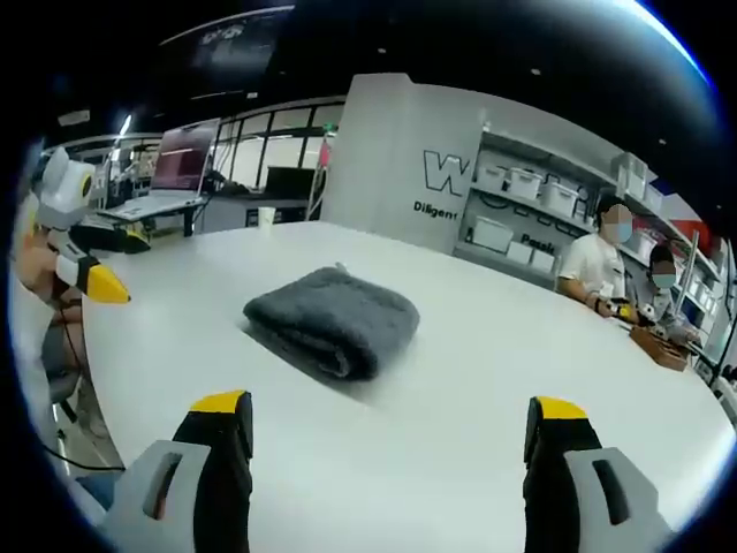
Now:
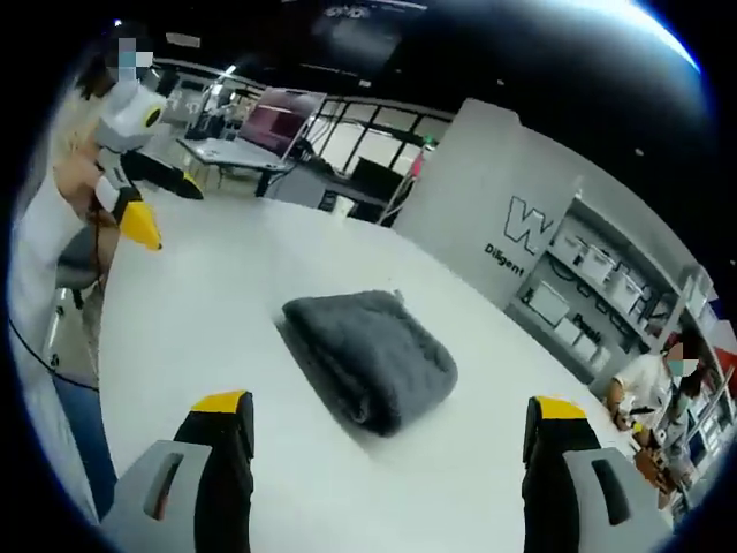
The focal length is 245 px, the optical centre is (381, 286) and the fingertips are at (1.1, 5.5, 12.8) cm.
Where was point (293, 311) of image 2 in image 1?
[253, 310]
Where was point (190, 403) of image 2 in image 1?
[189, 405]
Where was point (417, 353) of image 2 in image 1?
[372, 304]
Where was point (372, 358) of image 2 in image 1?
[331, 318]
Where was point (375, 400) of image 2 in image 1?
[349, 351]
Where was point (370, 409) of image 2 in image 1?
[348, 362]
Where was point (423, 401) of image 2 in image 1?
[392, 338]
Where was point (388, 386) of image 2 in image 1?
[353, 332]
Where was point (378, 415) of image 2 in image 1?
[357, 364]
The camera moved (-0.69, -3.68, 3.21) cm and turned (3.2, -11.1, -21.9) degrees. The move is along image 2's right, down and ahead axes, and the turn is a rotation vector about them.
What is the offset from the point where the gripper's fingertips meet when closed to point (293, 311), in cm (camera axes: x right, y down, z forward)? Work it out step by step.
Match in image 1: (253, 310)
Lens distortion: too large to triangulate
Depth: about 27.5 cm
Right of the camera: about -10.3 cm
Down from the camera: about 2.9 cm
Offset = (right, down, depth) - fingertips = (-10.3, 2.9, 27.5) - (1.1, 5.5, 12.8) = (-11.4, -2.6, 14.7) cm
Between the fingers? no
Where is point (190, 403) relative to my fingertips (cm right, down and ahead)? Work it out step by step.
Match in image 1: (189, 405)
Lens distortion: too large to triangulate
Depth: about 14.3 cm
Right of the camera: about -16.4 cm
Down from the camera: about 10.0 cm
Offset = (right, down, depth) - fingertips = (-16.4, 10.0, 14.3) - (1.1, 5.5, 12.8) = (-17.5, 4.5, 1.5) cm
Between the fingers? no
